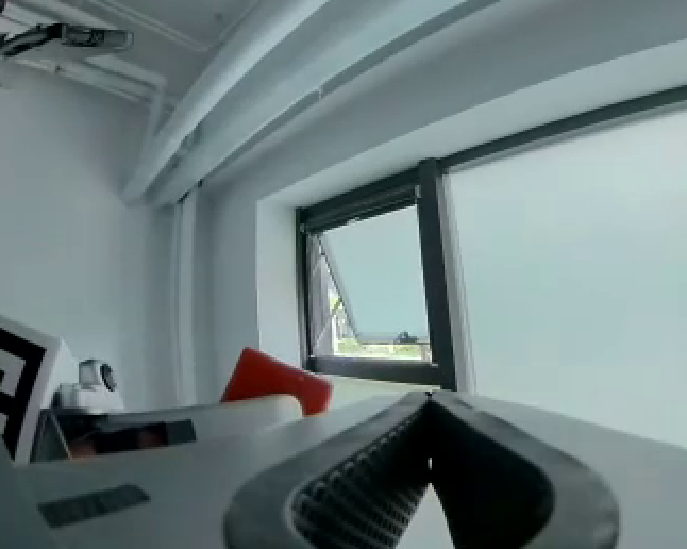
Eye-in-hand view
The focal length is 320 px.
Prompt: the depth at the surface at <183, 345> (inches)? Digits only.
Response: 78.3

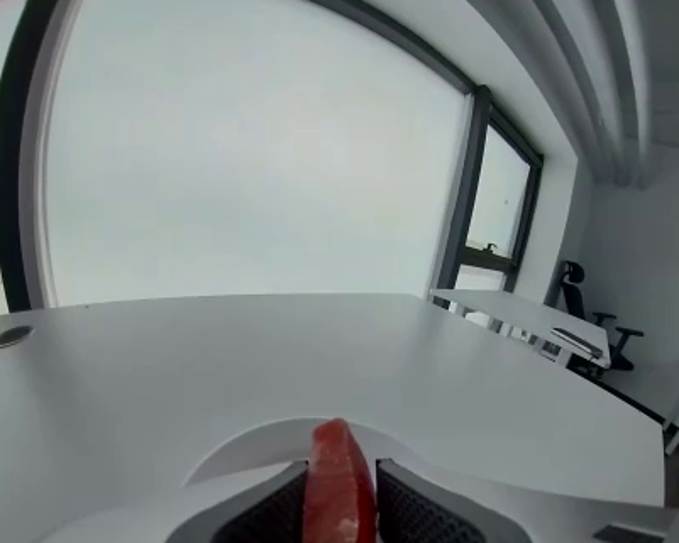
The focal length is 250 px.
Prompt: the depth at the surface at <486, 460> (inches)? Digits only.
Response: 6.1

